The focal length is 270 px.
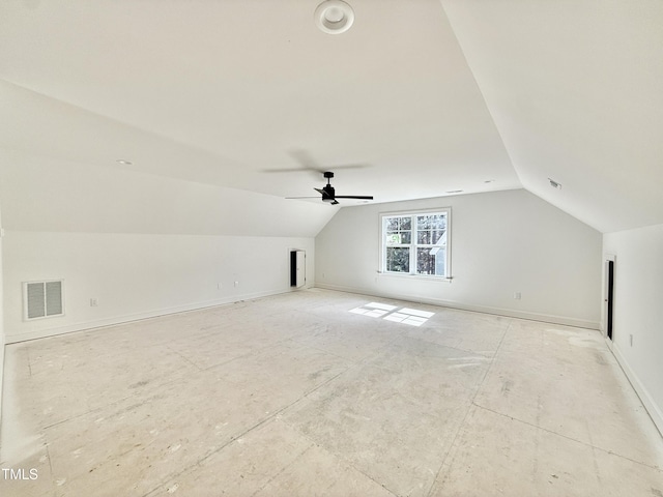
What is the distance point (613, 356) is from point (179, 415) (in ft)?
16.1

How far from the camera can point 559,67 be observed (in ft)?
3.78

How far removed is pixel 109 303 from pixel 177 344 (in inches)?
72.5

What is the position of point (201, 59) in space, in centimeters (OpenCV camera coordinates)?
(-71, -104, 147)

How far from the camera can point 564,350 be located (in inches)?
139

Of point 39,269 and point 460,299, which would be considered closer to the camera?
point 39,269

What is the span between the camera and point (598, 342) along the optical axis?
3.82 meters

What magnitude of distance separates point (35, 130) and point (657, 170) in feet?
14.6

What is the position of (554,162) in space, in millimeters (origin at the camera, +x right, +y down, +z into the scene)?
(2009, -779, 2412)

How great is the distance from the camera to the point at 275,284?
23.9 feet

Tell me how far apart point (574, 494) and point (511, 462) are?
0.31 metres

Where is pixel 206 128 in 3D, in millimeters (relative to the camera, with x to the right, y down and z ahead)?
(-1106, -1060, 2375)

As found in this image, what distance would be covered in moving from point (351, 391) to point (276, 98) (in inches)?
102

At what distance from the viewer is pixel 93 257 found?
4.39 m

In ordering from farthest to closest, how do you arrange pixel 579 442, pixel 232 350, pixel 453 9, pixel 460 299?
pixel 460 299
pixel 232 350
pixel 579 442
pixel 453 9

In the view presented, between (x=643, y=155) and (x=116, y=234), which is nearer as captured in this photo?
(x=643, y=155)

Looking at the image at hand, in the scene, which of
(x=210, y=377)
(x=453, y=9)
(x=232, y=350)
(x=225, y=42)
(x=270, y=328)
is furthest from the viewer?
(x=270, y=328)

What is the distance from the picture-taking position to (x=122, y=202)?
13.3 feet

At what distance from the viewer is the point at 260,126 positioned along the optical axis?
2.34 m

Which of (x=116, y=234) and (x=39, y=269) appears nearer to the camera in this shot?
(x=39, y=269)

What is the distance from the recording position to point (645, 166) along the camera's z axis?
1.42m

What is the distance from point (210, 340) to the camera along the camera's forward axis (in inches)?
153

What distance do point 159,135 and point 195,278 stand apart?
149 inches
